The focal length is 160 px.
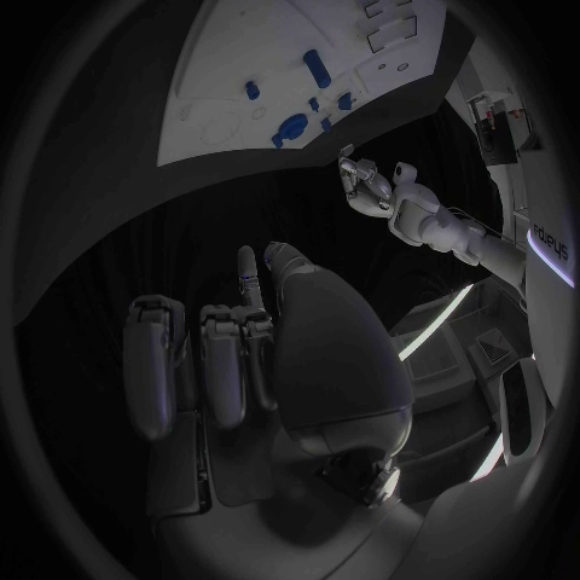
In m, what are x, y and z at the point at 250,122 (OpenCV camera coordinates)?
(-0.059, -0.220, 0.209)

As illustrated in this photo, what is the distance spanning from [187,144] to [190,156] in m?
0.035

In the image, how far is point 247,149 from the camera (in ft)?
0.954

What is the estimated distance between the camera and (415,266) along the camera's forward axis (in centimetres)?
102.4

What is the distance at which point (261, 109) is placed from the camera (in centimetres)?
18.9

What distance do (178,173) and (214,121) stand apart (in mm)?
117

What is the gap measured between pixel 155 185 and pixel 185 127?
0.407ft

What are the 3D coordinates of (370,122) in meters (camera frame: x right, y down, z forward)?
(0.274, -0.440, 0.382)

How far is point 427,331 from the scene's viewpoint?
53.51 inches

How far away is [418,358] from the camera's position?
176.7 cm

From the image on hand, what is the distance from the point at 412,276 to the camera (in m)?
1.057

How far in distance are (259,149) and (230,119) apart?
15.5cm

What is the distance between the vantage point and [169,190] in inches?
9.96

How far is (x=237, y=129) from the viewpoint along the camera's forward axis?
0.691 feet

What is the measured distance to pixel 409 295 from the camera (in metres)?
1.126

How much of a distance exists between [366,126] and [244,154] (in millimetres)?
435

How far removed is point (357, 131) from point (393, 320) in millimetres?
1227

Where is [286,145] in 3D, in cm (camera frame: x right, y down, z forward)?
(0.1, -30.3, 36.3)
